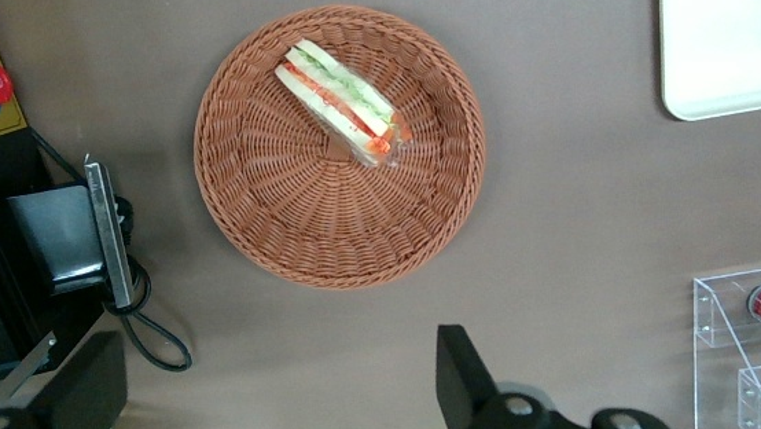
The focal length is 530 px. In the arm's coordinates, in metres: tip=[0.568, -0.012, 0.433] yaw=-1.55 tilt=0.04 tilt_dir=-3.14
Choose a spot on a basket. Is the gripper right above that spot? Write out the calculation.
Basket: at (322, 219)
Spot straight below the gripper: (340, 139)
Offset right in the image ≈ -0.024 m
Offset up in the image ≈ -0.107 m
Image right, in the arm's axes = (cos(yaw), sin(yaw)) = (cos(-1.55), sin(-1.55)) = (0.021, -1.000)
Image up, in the arm's axes = (-sin(yaw), cos(yaw)) = (1.000, 0.021)
Move = offset right × image right + offset up × image up = -0.024 × (0.021, -1.000) + (-0.107) × (1.000, 0.021) = (-0.108, 0.022) m
Goal = tip + move = (0.568, -0.012) + (-0.108, 0.022) = (0.460, 0.010) m
Distance to move = √((-0.108)² + 0.022²) = 0.110 m
Lined up (within 0.02 m)? 0.110 ≥ 0.02, so no
